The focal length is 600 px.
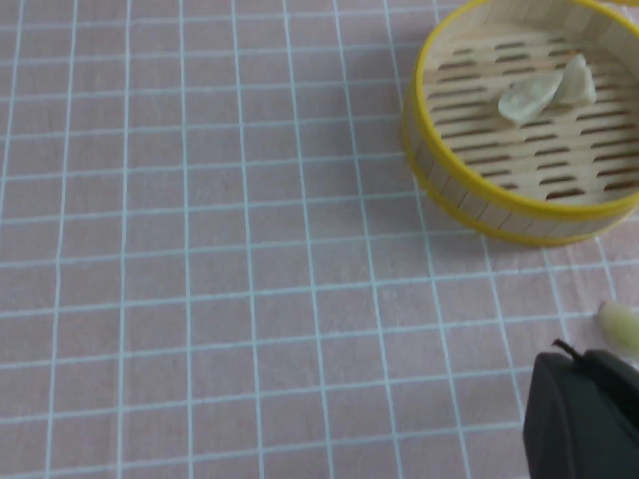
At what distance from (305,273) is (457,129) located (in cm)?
17.4

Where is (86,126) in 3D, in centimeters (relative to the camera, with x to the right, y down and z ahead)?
(-20.2, -9.8, 53.2)

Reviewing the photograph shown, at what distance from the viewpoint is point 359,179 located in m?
0.51

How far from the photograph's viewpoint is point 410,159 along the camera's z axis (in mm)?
510

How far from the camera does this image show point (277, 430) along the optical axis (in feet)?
1.42

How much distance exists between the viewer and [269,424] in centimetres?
43.5

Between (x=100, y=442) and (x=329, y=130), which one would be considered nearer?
(x=100, y=442)

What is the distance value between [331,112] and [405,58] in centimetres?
9.1

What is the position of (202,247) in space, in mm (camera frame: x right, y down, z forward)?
(-94, 7, 487)

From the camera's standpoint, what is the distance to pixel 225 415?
437 millimetres

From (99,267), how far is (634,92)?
460 millimetres

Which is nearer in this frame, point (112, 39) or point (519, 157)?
point (519, 157)

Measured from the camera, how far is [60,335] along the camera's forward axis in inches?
18.01

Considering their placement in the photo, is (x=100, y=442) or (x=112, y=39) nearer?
(x=100, y=442)

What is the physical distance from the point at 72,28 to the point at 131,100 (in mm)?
102

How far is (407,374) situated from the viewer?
0.45m

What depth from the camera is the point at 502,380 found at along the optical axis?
1.486 ft

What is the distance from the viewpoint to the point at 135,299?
1.539ft

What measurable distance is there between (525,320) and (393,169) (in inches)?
6.53

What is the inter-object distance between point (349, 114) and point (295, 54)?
0.08 metres

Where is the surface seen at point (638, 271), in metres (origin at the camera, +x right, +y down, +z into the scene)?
(0.262, 0.026, 0.486)
